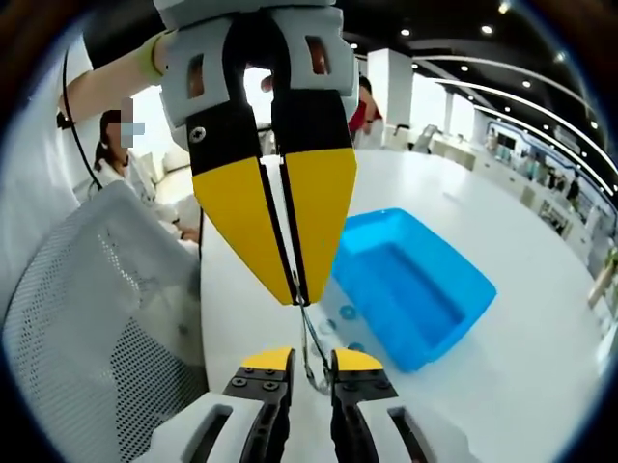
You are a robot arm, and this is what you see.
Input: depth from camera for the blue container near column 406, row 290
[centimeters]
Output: approx. 21.0 centimeters
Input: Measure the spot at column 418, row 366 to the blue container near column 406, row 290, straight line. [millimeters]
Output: approx. 97 millimeters
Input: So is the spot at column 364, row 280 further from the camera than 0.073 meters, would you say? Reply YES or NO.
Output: YES
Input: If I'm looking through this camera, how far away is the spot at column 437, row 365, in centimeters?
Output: approx. 14.0 centimeters
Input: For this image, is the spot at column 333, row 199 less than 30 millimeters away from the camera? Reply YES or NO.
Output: NO
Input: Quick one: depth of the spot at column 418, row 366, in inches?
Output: approx. 5.0 inches
